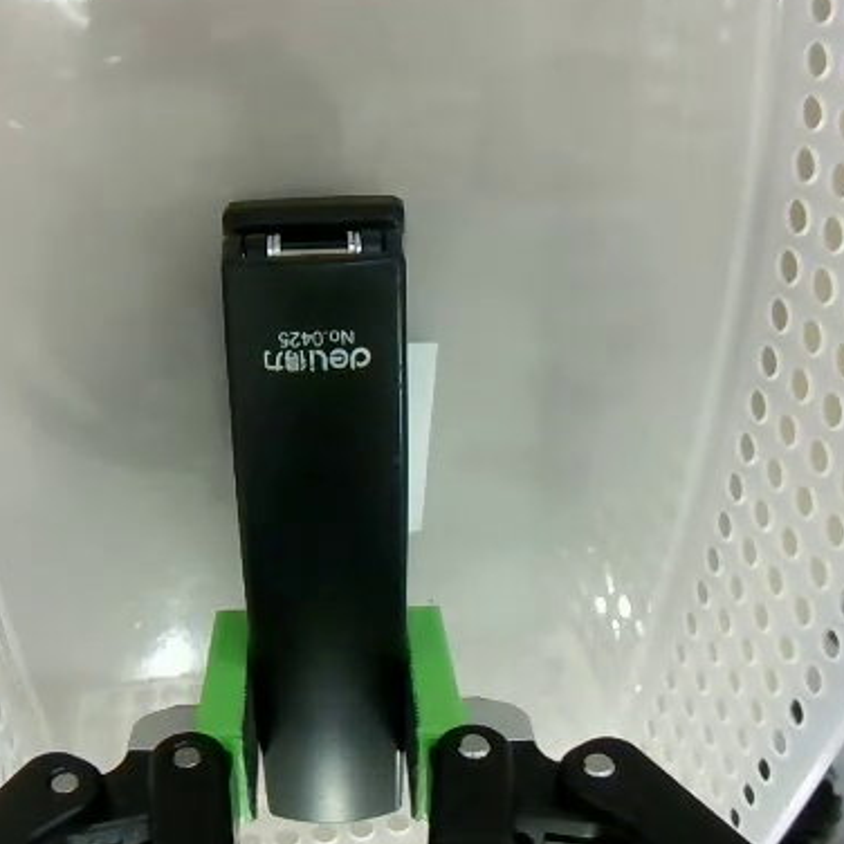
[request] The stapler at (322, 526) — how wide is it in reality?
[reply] around 1.1 inches
